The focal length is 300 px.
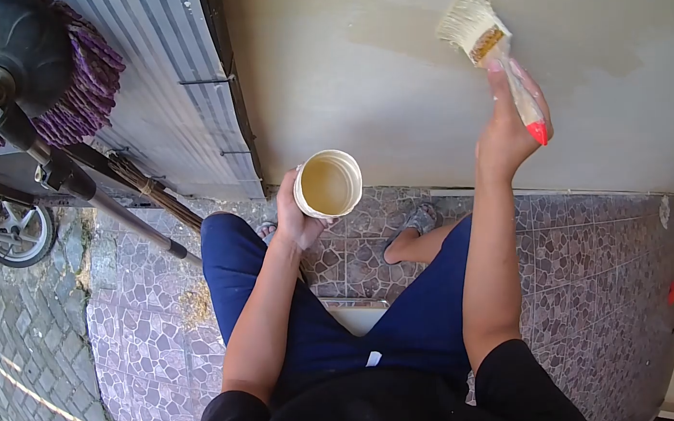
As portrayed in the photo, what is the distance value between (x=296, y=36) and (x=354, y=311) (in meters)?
0.49

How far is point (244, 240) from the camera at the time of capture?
0.48m

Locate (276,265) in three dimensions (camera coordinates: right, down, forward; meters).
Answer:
(-0.093, 0.086, 0.448)

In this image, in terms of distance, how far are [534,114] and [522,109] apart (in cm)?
1.7

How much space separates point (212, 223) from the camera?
0.50 meters

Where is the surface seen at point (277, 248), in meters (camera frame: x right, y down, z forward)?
(-0.092, 0.060, 0.456)

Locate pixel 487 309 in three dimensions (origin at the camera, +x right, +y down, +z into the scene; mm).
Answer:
(203, 136, 347)

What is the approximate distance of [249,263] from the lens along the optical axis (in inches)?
18.12

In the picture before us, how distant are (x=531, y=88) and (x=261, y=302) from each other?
17.88 inches

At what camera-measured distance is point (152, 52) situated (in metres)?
0.22

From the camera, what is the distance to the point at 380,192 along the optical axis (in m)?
1.08

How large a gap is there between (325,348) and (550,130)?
453 millimetres

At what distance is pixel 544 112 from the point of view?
0.818 ft

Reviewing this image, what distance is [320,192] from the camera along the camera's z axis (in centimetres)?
47.1

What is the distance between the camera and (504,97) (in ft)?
0.87

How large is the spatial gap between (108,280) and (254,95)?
1020 millimetres

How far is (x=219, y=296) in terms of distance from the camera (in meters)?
0.47

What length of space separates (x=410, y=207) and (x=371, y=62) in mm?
758
